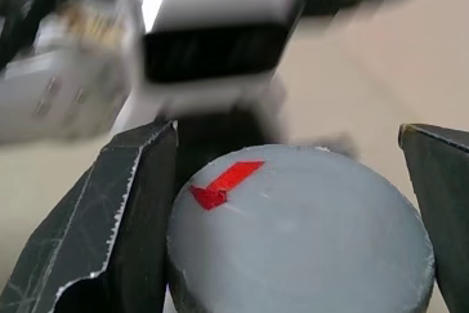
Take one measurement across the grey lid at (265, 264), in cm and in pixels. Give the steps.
Actual size ≈ 4.3 cm
Endpoints: (170, 272), (431, 251)
Size in pixels = √((431 - 170)² + (272 - 251)²) = 262 px
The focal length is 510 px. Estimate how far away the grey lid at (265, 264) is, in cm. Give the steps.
Distance = focal length × actual size / size in pixels = 510 × 4.3 / 262 = 8.4 cm
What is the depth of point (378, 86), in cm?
49.8
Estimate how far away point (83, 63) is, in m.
0.224
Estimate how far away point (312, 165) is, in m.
0.100
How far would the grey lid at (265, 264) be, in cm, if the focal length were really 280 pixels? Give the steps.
Distance = focal length × actual size / size in pixels = 280 × 4.3 / 262 = 4.6 cm
